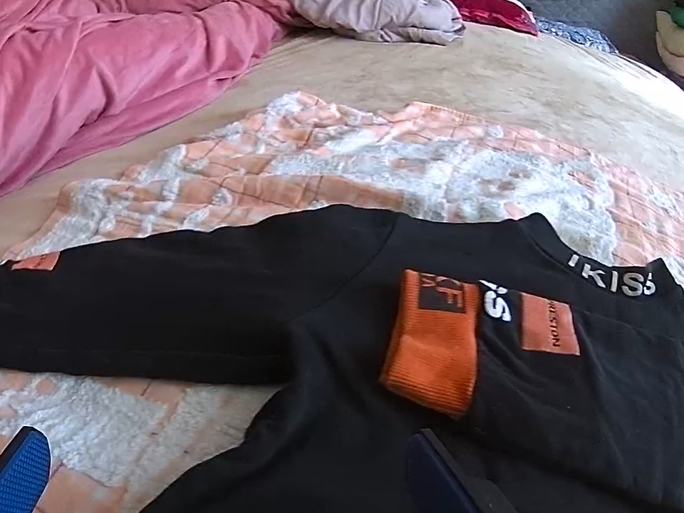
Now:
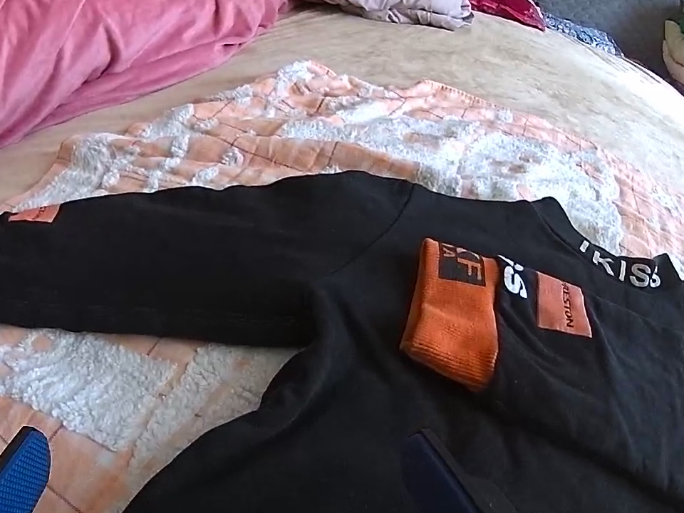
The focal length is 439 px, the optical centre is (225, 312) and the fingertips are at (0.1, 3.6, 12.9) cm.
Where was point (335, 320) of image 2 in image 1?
[314, 357]
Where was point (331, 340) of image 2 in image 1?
[308, 377]
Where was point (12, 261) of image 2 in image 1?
[16, 309]
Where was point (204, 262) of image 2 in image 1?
[192, 305]
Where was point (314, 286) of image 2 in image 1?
[294, 325]
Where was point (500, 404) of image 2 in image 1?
[479, 430]
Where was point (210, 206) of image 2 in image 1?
[199, 248]
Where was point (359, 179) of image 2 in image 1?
[342, 213]
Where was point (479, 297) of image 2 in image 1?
[460, 325]
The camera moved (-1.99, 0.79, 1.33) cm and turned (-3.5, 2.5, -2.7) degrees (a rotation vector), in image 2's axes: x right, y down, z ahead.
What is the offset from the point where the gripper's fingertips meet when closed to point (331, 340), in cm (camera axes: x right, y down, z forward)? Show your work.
Match in image 1: (308, 377)
Lens distortion: small
Corrected for the turn = (308, 377) rotated by (3.5, -2.5, 2.7) degrees = (285, 353)
Parallax in x = 285 - 331 = -46 px
Pixels from centre = 285 - 225 = 60 px
Depth = (focal length · move right - pixels from centre · move ahead) / parallax = (439 · (-1.99) - 60 · 1.33) / (-46) = (-873.61 - 79.8) / (-46) = -953.41 / (-46) = 20.7 cm
Right of the camera = (x - centre x) · depth / focal length = (331 - 225) · 20.7 / 439 = 5.0 cm
Down from the camera = (y - centre y) · depth / focal length = (340 - 312) · 20.7 / 439 = 1.3 cm
Offset = (right, down, depth) - fingertips = (5.0, 1.3, 20.7) - (0.1, 3.6, 12.9) = (4.9, -2.3, 7.8) cm
Would closing now pinch that exact spot? no
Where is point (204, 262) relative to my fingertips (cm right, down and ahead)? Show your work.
Match in image 1: (192, 305)
Lens distortion: small
Corrected for the turn = (192, 305) rotated by (3.5, -2.5, 2.7) degrees = (174, 276)
Parallax in x = 174 - 204 = -30 px
Pixels from centre = 174 - 225 = -51 px
Depth = (focal length · move right - pixels from centre · move ahead) / parallax = (439 · (-1.99) - (-51) · 1.33) / (-30) = (-873.61 - (-67.83)) / (-30) = -805.78 / (-30) = 26.9 cm
Right of the camera = (x - centre x) · depth / focal length = (204 - 225) · 26.9 / 439 = -1.3 cm
Down from the camera = (y - centre y) · depth / focal length = (262 - 312) · 26.9 / 439 = -3.1 cm
Offset = (right, down, depth) - fingertips = (-1.3, -3.1, 26.9) - (0.1, 3.6, 12.9) = (-1.4, -6.7, 14.0) cm
Would closing now pinch that exact spot? no
